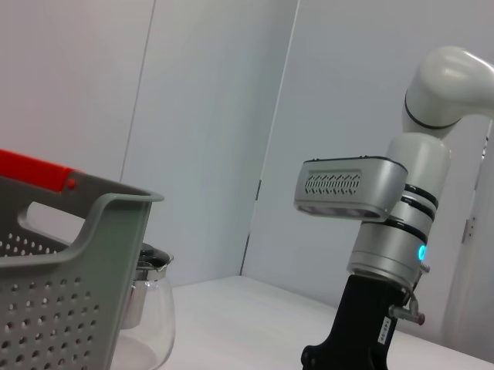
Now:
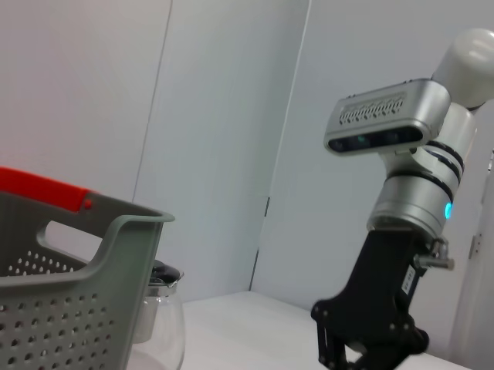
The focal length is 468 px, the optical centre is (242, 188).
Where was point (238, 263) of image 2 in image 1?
[229, 247]
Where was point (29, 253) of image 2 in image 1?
[10, 235]
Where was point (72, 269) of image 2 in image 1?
[55, 252]
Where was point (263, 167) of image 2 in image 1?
[255, 150]
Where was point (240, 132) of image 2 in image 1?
[231, 113]
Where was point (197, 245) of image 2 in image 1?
[187, 229]
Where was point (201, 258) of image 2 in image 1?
[192, 242]
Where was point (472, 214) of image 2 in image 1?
[465, 197]
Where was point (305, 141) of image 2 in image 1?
[297, 123]
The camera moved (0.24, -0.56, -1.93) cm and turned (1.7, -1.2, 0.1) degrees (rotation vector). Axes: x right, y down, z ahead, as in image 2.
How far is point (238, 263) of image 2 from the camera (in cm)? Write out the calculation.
Match in image 1: (229, 247)
Lens distortion: small
Without the rotation = (229, 247) rotated by (-1.7, 1.2, -0.1) degrees = (239, 261)
Disparity in y = 261 - 263 = -2 px, too small to triangulate
Estimated depth ≈ 96.2 cm
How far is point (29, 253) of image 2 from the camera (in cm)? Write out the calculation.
Match in image 1: (10, 235)
Lens distortion: small
Without the rotation = (10, 235) rotated by (-1.7, 1.2, -0.1) degrees = (21, 249)
Disparity in x = 21 - 29 = -8 px, too small to triangulate
Estimated depth ≈ 46.1 cm
